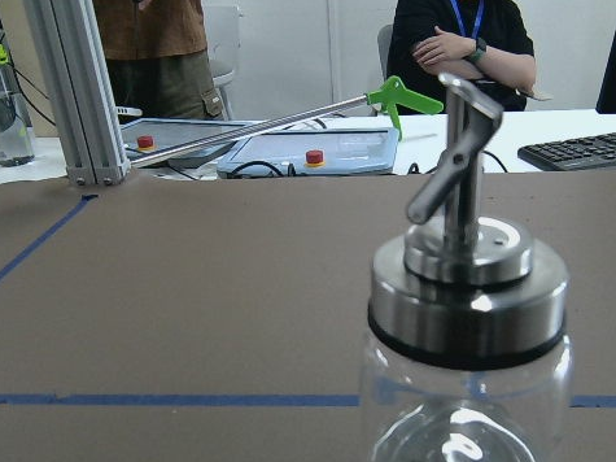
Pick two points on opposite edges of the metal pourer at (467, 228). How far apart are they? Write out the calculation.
Actual size ≈ 4.3 cm
Edges: (407, 207), (565, 264)
Size in pixels = sqrt((565 - 407)^2 + (264 - 207)^2) = 168 px
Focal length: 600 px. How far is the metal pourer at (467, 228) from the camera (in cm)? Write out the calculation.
Distance = focal length * actual size / size in pixels = 600 * 4.3 / 168 = 15.4 cm
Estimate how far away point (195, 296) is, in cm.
48.0
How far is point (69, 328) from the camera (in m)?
0.446
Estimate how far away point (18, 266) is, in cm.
54.1
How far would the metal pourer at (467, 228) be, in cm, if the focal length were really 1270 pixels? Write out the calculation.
Distance = focal length * actual size / size in pixels = 1270 * 4.3 / 168 = 32.5 cm
